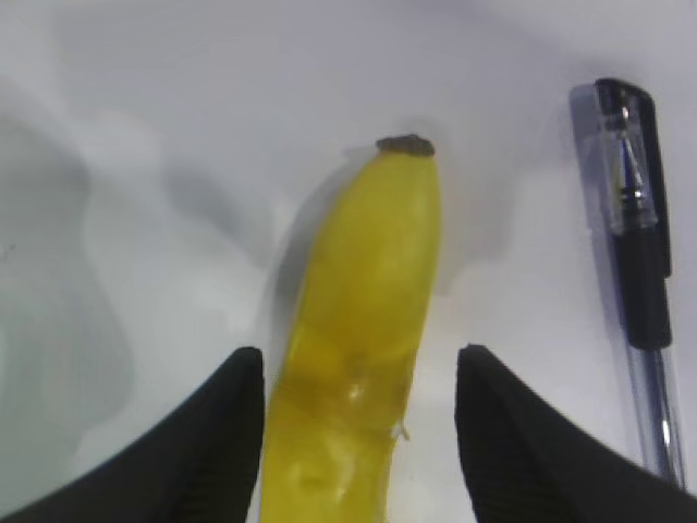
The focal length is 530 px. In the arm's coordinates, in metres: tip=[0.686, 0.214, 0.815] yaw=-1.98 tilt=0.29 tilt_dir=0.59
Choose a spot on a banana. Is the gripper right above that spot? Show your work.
Banana: at (365, 328)
Spot straight below the gripper: (364, 373)
Gap right in the image ~ 0.000 m
Gap up in the image ~ 0.011 m
Image right, in the arm's axes = (cos(yaw), sin(yaw)) = (cos(-1.98), sin(-1.98)) = (-0.398, -0.917)
Image up, in the arm's axes = (-sin(yaw), cos(yaw)) = (0.917, -0.398)
Move = gap right * image right + gap up * image up = 0.000 * (-0.398, -0.917) + 0.011 * (0.917, -0.398) = (0.010, -0.004) m
Goal = tip + move = (0.686, 0.214) + (0.010, -0.004) = (0.696, 0.210) m
Length of the move = sqrt(0.010**2 + (-0.004)**2) = 0.011 m
Lined up (within 0.02 m)? 0.011 < 0.02, so yes
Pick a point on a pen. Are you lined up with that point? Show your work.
Pen: at (637, 283)
Spot straight below the gripper: (364, 373)
Gap right in the image ~ 0.063 m
Gap up in the image ~ 0.018 m
Image right, in the arm's axes = (cos(yaw), sin(yaw)) = (cos(-1.98), sin(-1.98)) = (-0.398, -0.917)
Image up, in the arm's axes = (-sin(yaw), cos(yaw)) = (0.917, -0.398)
Move = gap right * image right + gap up * image up = 0.063 * (-0.398, -0.917) + 0.018 * (0.917, -0.398) = (-0.009, -0.065) m
Goal = tip + move = (0.686, 0.214) + (-0.009, -0.065) = (0.677, 0.149) m
Length of the move = sqrt((-0.009)**2 + (-0.065)**2) = 0.066 m
Lined up (within 0.02 m)? 0.066 >= 0.02, so no
